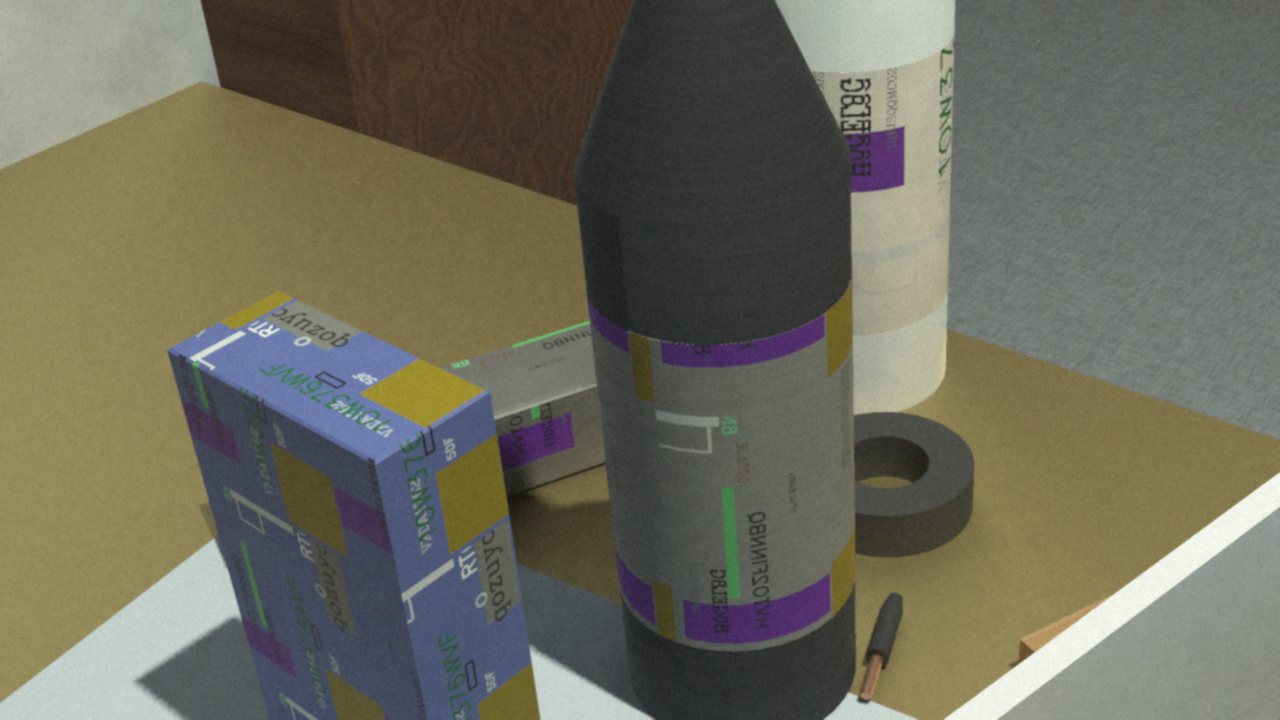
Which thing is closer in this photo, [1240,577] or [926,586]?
[1240,577]

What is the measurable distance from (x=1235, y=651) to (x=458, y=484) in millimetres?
190

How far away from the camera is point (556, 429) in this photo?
2.082 feet

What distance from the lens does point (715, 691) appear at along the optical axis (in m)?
0.511

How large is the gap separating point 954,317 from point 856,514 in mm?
1414

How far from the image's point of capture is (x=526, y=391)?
0.633 meters

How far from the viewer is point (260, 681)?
0.516m

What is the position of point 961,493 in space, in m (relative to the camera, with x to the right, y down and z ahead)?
(0.115, 0.048, 0.592)

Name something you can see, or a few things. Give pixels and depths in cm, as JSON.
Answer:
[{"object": "plug", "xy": [882, 641], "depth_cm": 54.5}]

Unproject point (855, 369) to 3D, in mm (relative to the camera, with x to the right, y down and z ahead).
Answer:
(85, 4, 655)

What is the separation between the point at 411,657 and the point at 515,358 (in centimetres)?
23.4

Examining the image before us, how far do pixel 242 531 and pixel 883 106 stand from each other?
27.4cm

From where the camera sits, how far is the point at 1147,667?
0.325 meters

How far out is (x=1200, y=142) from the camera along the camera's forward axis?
2297mm

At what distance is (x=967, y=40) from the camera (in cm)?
266.3

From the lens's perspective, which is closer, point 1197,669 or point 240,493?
point 1197,669

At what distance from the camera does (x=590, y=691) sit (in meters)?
0.547

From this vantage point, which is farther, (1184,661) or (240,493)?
(240,493)
